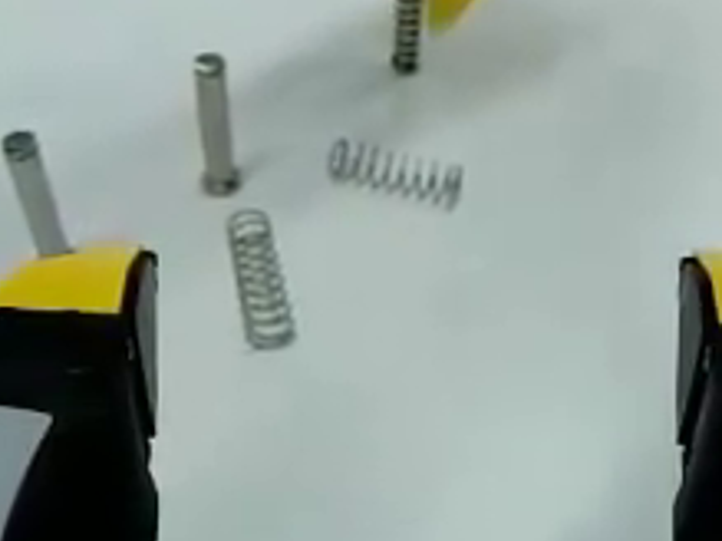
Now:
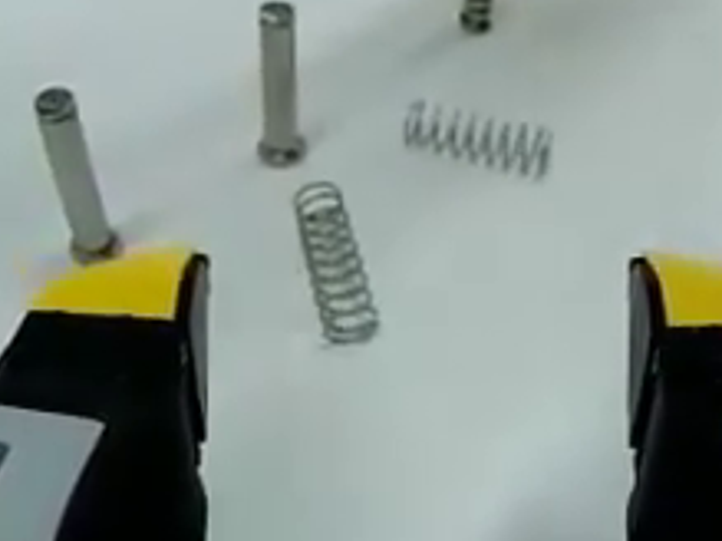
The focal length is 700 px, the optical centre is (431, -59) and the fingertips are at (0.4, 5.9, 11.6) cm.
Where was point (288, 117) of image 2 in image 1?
[224, 152]
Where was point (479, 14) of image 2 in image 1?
[408, 57]
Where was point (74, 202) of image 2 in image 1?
[39, 230]
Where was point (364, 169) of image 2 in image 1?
[292, 199]
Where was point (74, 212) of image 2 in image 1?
[39, 238]
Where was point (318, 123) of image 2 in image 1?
[253, 157]
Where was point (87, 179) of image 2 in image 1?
[50, 210]
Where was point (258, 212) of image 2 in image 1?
[198, 235]
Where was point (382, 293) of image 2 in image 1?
[300, 307]
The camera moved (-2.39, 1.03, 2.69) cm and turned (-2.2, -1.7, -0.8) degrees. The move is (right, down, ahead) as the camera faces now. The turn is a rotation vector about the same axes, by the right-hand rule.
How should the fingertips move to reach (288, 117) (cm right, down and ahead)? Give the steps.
In image 1: (224, 152)
Lens distortion: too large to triangulate
Depth by eye ≈ 22.6 cm
Right of the camera ≈ -4.8 cm
Down from the camera ≈ 5.9 cm
Offset = (right, down, depth) − fingertips = (-4.8, 5.9, 22.6) − (0.4, 5.9, 11.6) = (-5.2, 0.0, 11.0) cm
Between the fingers? no
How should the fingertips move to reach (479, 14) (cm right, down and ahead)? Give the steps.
In image 1: (408, 57)
Lens distortion: small
Without the rotation = (408, 57) rotated by (2.2, 1.7, 0.8) degrees = (427, 29)
Shift in x = 427 − 479 = -52 px
Pixels from centre = 427 − 431 = -4 px
Depth = (focal length × move right − pixels from centre × move ahead) ÷ shift = (700 × (-2.39) − (-4) × 2.69) ÷ (-52) = (-1673 − (-10.76)) ÷ (-52) = -1662.24 ÷ (-52) = 32.0 cm
Right of the camera = (x − centre x) × depth ÷ focal length = (479 − 431) × 32.0 ÷ 700 = 2.2 cm
Down from the camera = (y − centre y) × depth ÷ focal length = (14 − (-59)) × 32.0 ÷ 700 = 3.3 cm
Offset = (right, down, depth) − fingertips = (2.2, 3.3, 32.0) − (0.4, 5.9, 11.6) = (1.8, -2.6, 20.4) cm
Between the fingers? no
